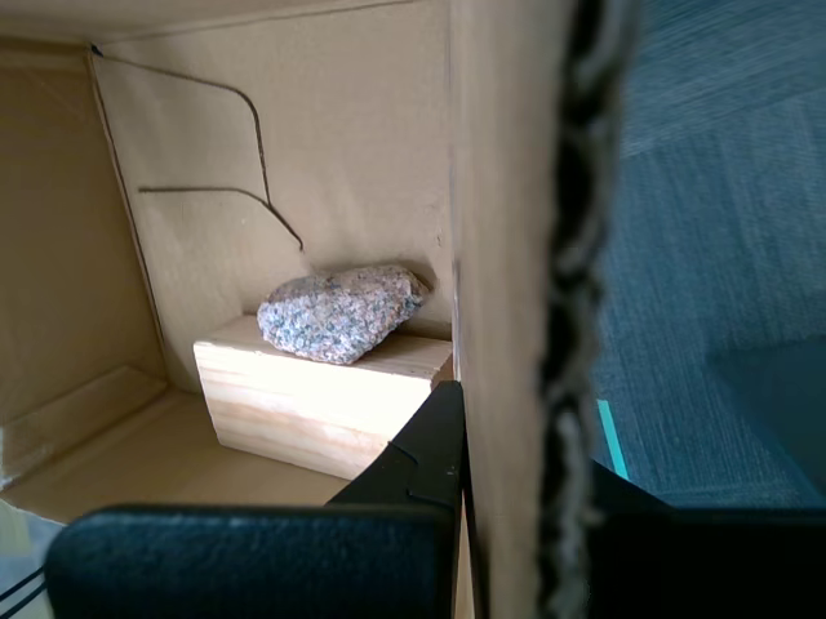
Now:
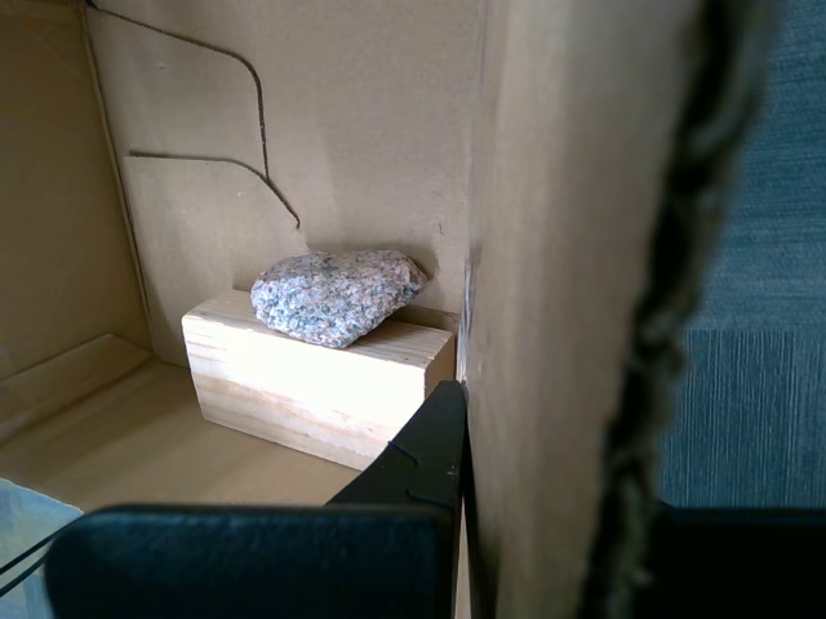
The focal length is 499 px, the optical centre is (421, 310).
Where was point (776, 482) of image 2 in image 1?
[748, 283]
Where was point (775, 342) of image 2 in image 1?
[701, 143]
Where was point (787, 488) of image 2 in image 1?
[761, 284]
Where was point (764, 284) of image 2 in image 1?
[675, 92]
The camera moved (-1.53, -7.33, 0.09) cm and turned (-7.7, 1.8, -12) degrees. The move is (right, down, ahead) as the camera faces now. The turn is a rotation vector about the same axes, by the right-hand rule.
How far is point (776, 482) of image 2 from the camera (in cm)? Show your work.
In image 1: (748, 283)
Lens distortion: small
Corrected for the turn = (748, 283) rotated by (7.7, -1.8, 12) degrees = (734, 283)
Parallax in y = 283 − 482 = -199 px
Pixels from centre = 283 − 310 = -27 px
Depth = (focal length × move down − pixels from centre × move ahead) ÷ parallax = (499 × (-7.33) − (-27) × 0.09) ÷ (-199) = (-3657.67 − (-2.43)) ÷ (-199) = -3655.24 ÷ (-199) = 18.4 cm
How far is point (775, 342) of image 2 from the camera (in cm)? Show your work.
In image 1: (701, 143)
Lens distortion: small
Corrected for the turn = (701, 143) rotated by (7.7, -1.8, 12) degrees = (730, 133)
Parallax in y = 133 − 342 = -209 px
Pixels from centre = 133 − 310 = -177 px
Depth = (focal length × move down − pixels from centre × move ahead) ÷ parallax = (499 × (-7.33) − (-177) × 0.09) ÷ (-209) = (-3657.67 − (-15.93)) ÷ (-209) = -3641.74 ÷ (-209) = 17.4 cm
